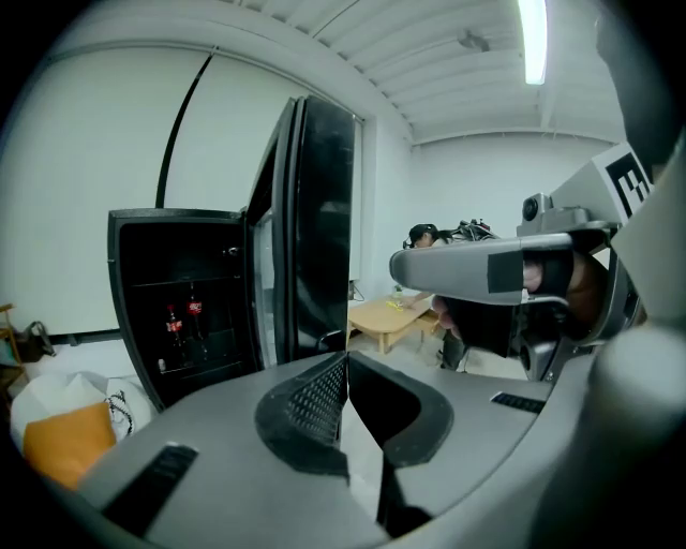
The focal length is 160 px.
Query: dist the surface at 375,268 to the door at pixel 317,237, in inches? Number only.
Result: 66
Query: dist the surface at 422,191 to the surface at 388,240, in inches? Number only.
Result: 45
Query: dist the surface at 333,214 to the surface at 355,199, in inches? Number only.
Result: 67
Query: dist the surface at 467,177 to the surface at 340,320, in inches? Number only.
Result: 111
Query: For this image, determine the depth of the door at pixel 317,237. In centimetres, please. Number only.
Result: 10
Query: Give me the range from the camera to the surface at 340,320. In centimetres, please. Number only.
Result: 11
